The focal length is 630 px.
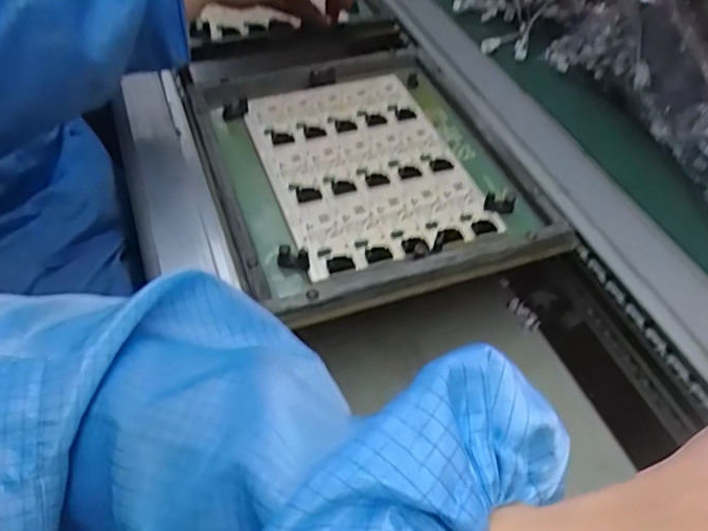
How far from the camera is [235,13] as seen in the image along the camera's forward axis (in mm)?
546

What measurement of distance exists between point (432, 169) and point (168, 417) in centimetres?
27.8

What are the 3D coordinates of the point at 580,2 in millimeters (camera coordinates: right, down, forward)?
(212, -246, 576)

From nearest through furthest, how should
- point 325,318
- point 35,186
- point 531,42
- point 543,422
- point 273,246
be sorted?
point 543,422, point 325,318, point 273,246, point 531,42, point 35,186

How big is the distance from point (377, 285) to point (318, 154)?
0.458ft

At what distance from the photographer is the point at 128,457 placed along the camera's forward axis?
22.3 cm

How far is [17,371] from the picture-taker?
0.23 metres

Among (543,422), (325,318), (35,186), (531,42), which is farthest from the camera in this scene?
(35,186)

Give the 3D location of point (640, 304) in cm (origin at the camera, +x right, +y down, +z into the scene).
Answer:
(16.9, 2.3, 36.1)

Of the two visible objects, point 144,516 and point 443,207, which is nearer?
point 144,516

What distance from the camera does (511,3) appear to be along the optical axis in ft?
1.86

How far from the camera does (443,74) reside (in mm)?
509

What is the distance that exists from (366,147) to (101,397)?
288mm

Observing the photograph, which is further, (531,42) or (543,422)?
(531,42)

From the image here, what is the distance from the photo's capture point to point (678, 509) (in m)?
0.17

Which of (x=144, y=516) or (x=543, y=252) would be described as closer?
(x=144, y=516)

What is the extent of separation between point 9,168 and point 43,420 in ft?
1.45

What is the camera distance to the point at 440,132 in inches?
18.47

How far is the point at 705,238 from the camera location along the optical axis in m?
0.41

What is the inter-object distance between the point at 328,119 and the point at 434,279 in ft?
0.59

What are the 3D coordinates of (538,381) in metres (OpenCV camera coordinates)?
(0.139, 0.087, 0.469)

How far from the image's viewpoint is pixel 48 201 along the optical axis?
2.137 ft

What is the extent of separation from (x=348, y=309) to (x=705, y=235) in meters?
0.24
